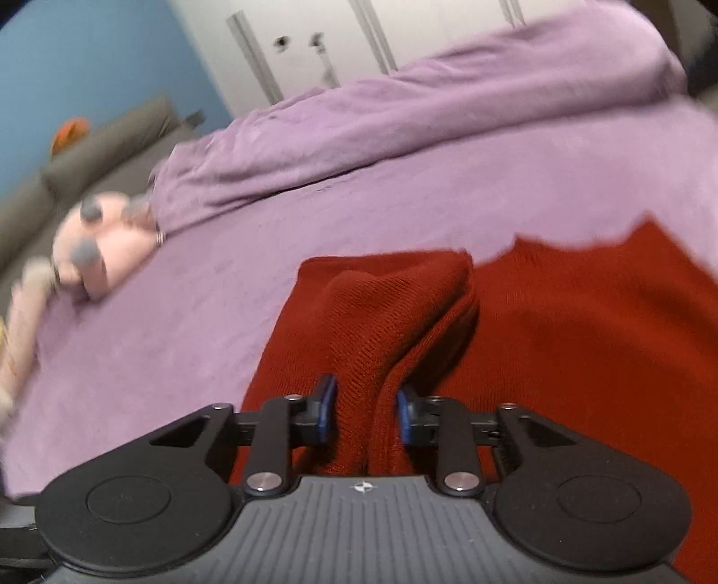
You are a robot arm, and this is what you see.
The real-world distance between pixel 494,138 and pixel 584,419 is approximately 0.46 m.
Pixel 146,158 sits 1.27 m from the camera.
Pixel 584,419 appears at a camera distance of 0.12 m.
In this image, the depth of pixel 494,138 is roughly 0.44 m.
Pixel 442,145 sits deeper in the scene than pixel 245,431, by 0.40 m.
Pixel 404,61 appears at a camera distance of 1.54 m.
